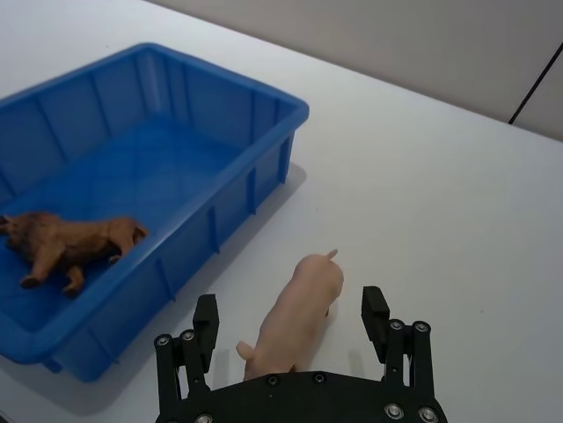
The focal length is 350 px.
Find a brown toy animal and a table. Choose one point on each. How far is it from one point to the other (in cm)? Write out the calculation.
Brown toy animal: at (66, 242), depth ≈ 21.1 cm
Table: at (457, 176), depth ≈ 34.5 cm
Gap in the image plane ≈ 31.4 cm
Depth gap = 34.5 - 21.1 = 13.4 cm
Straight-line distance = √(gap in the image plane² + depth gap²) = √(31.4² + 13.4²) = 34.1 cm
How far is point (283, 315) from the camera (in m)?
0.178
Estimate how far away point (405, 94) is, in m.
0.455
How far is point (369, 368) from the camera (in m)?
0.209
